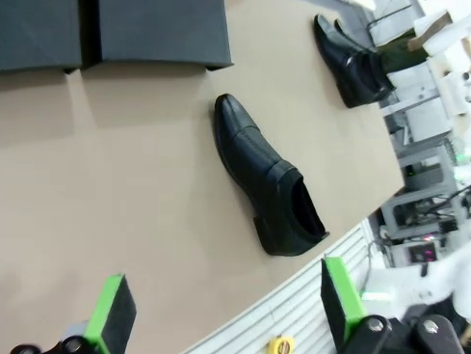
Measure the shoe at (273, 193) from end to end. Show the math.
Physical size: about 26.7 cm
Edge pixels: (227, 95), (302, 253)
Size in the image = sqrt((302 - 227)^2 + (253 - 95)^2) = 175 px
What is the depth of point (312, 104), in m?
0.753
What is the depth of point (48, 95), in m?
0.384
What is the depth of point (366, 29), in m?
3.923
